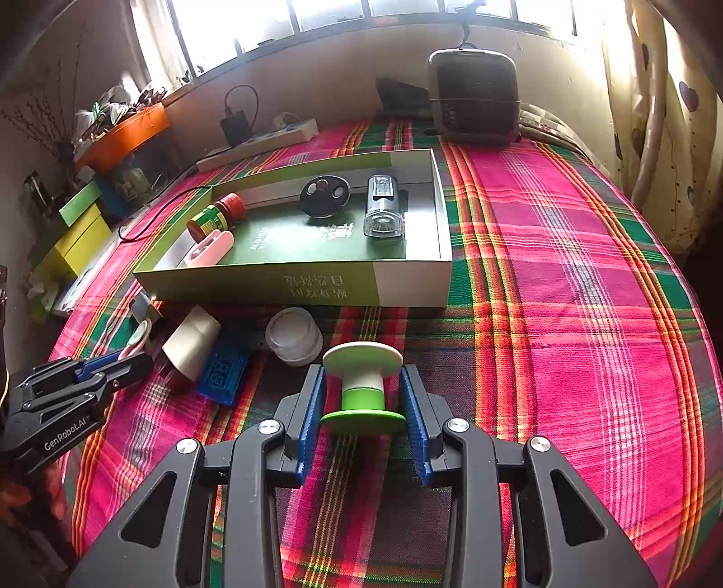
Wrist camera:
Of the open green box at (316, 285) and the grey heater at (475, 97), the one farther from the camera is the grey heater.
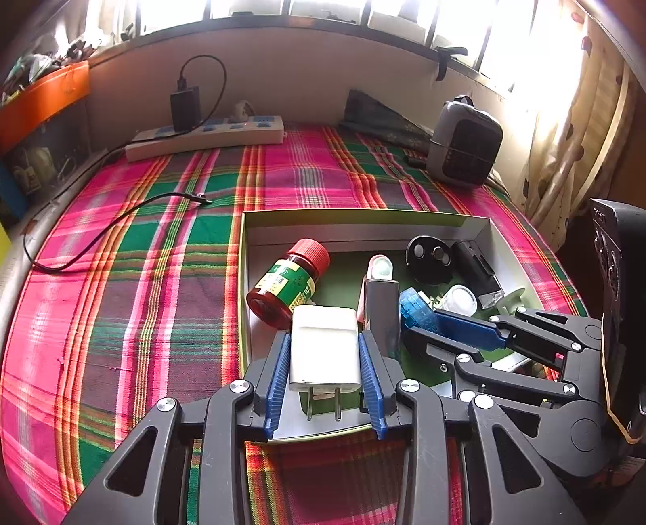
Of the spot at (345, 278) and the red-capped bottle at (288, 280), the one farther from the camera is the spot at (345, 278).
